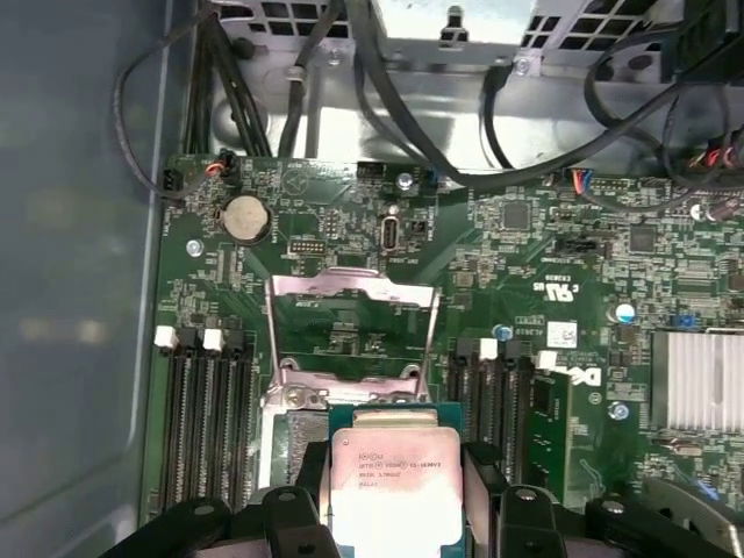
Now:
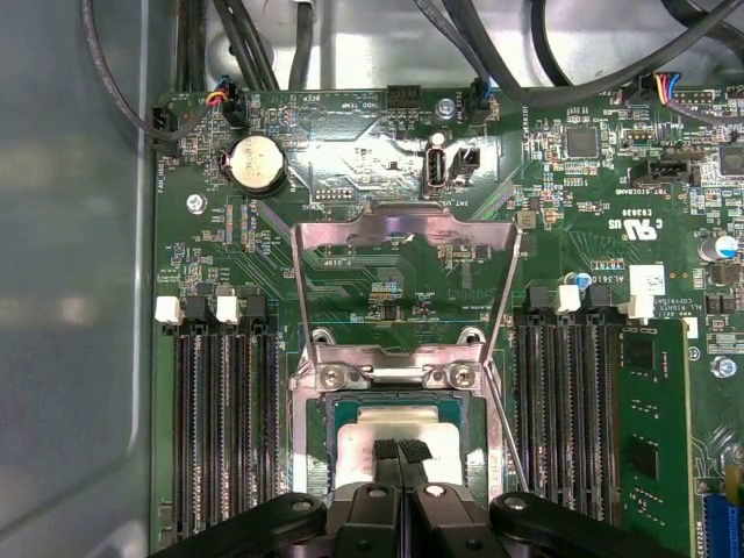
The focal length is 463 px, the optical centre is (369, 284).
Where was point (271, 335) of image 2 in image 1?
[248, 361]
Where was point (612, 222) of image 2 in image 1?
[536, 285]
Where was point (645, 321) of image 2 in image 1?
[548, 372]
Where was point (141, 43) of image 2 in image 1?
[157, 114]
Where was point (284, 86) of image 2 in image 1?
[274, 148]
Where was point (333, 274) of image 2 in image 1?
[302, 313]
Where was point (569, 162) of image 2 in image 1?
[504, 232]
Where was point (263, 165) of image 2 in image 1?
[250, 221]
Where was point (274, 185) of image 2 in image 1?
[259, 237]
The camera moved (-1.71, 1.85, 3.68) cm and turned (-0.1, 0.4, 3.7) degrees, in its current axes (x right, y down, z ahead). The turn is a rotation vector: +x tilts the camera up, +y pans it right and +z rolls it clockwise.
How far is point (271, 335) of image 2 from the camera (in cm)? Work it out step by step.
In image 1: (248, 361)
Lens distortion: small
With the camera's turn undone = (248, 361) rotated by (0.1, -0.4, -3.7) degrees = (250, 368)
Disparity in y = 368 - 335 = 33 px
Pixels from centre = 368 - 284 = 84 px
Depth = (focal length · move down - pixels from centre · move ahead) / disparity = (463 · 1.85 - 84 · 3.68) / 33 = (856.55 - 309.12) / 33 = 547.43 / 33 = 16.6 cm
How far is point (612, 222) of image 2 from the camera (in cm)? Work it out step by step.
In image 1: (536, 285)
Lens distortion: small
With the camera's turn undone = (536, 285) rotated by (0.1, -0.4, -3.7) degrees = (532, 274)
Disparity in x = 532 - 612 = -80 px
Pixels from centre = 532 - 369 = 163 px
Depth = (focal length · move right - pixels from centre · move ahead) / disparity = (463 · (-1.71) - 163 · 3.68) / (-80) = (-791.73 - 599.84) / (-80) = -1391.57 / (-80) = 17.4 cm
